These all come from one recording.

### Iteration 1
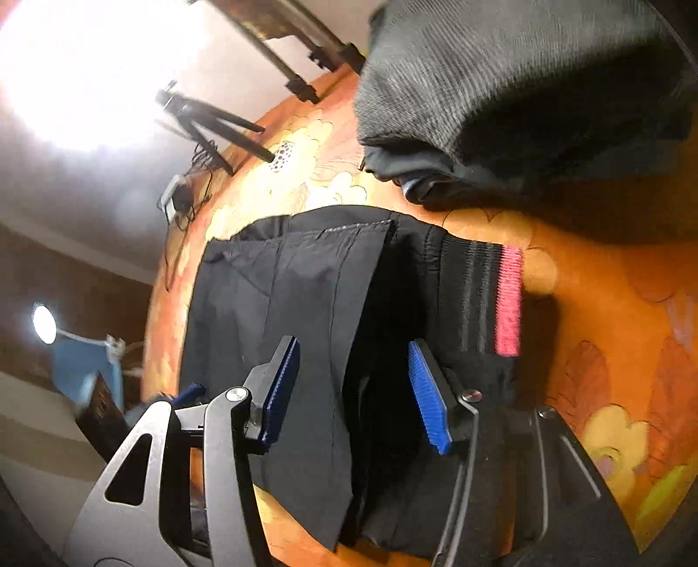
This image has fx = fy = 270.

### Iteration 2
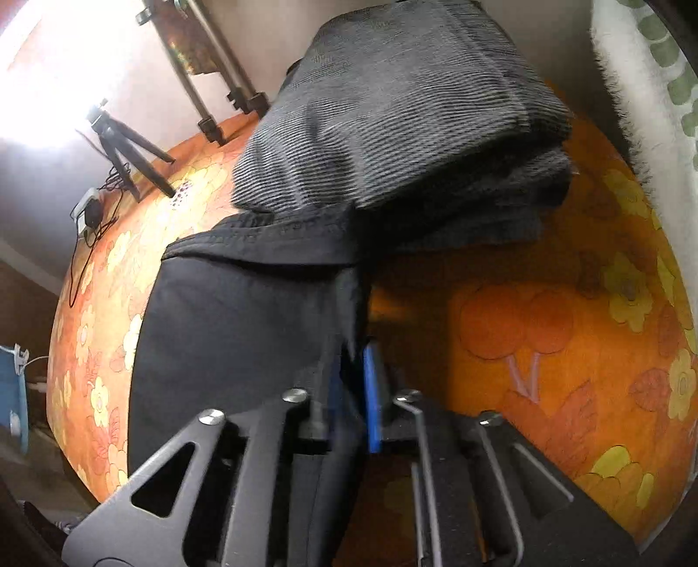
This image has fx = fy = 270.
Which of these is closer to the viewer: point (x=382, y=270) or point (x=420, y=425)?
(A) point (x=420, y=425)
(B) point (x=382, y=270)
(A)
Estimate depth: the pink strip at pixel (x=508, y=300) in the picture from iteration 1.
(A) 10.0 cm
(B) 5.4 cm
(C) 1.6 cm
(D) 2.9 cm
(A)
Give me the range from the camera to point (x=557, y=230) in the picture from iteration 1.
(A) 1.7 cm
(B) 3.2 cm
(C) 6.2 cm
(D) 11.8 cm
(D)
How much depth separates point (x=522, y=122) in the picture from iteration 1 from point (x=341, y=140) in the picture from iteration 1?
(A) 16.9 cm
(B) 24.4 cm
(A)
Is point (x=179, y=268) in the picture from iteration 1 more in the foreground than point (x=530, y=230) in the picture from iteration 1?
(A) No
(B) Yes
(A)
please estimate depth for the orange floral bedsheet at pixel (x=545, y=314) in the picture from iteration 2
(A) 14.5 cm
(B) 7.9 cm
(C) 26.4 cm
(A)
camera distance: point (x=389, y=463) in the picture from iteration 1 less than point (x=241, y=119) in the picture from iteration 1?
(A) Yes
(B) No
(A)
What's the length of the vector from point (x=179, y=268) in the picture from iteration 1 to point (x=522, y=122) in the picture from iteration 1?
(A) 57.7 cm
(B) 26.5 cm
(A)
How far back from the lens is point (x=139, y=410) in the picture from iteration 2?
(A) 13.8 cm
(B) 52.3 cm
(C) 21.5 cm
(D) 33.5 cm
(A)
